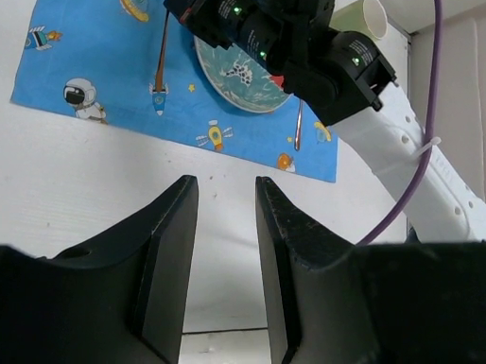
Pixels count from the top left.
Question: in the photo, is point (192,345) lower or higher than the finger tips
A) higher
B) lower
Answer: B

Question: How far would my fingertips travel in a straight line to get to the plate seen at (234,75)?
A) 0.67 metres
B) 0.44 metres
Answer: B

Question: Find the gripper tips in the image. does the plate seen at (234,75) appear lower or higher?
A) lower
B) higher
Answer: B

